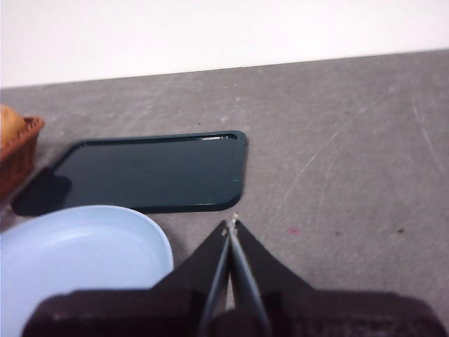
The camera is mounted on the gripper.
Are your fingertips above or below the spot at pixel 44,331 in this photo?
In the photo, the fingertips are above the spot at pixel 44,331.

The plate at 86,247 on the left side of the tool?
Yep

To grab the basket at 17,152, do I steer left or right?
Easy: left.

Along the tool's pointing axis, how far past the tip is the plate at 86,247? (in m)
0.142 meters ahead.

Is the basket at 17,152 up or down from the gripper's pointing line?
Move down.

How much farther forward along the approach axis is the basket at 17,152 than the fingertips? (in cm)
Around 23.5 centimeters to go.

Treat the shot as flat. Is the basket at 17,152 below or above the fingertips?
The basket at 17,152 appears above the fingertips in the shot.

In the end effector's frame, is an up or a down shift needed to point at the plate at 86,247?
You'd move down.

